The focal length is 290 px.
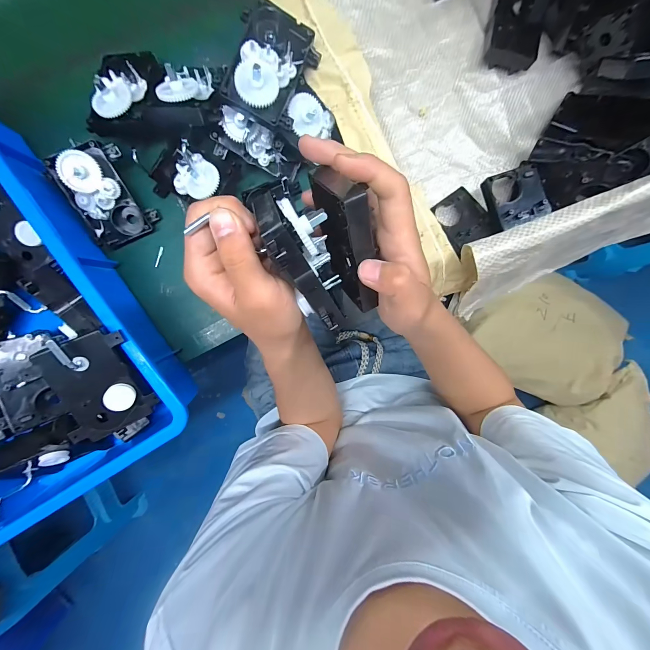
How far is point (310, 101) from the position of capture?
0.316 meters

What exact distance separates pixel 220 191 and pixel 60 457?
0.359 metres

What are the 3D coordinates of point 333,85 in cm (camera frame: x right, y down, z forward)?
(0.9, -26.5, 32.1)

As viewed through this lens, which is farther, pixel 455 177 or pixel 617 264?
pixel 617 264

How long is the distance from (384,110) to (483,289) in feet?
0.853

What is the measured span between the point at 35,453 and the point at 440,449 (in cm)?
44.8

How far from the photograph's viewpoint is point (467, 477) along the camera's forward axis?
0.822ft

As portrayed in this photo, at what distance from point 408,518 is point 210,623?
0.162m

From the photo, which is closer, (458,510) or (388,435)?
(458,510)

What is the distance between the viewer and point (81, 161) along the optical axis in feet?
1.029

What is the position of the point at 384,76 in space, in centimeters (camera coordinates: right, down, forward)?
(7.6, -31.4, 36.9)

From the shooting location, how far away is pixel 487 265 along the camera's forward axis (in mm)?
289

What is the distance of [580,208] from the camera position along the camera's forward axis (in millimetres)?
271

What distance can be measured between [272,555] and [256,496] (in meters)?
0.062

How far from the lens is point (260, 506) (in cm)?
28.0

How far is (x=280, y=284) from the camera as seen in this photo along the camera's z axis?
0.646 feet

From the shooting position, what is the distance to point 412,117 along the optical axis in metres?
0.376

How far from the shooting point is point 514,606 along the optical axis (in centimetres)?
17.0

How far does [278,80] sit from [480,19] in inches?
11.64

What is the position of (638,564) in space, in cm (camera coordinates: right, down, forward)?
(19.7, 15.0, 18.3)

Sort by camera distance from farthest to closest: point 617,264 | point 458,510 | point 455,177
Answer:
point 617,264
point 455,177
point 458,510

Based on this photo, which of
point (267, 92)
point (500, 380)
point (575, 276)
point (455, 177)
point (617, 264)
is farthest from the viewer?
point (575, 276)

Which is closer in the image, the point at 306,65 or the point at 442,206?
the point at 306,65
